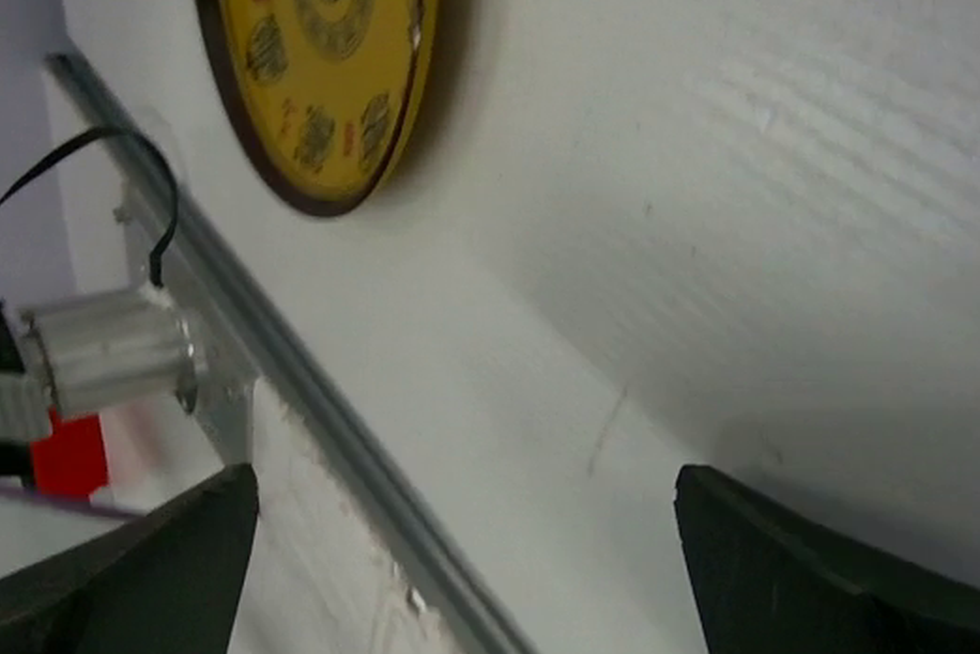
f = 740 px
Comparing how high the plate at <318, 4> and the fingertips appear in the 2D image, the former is higher.
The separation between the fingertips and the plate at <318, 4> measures 16.6 centimeters.
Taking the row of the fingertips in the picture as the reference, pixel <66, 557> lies below it.
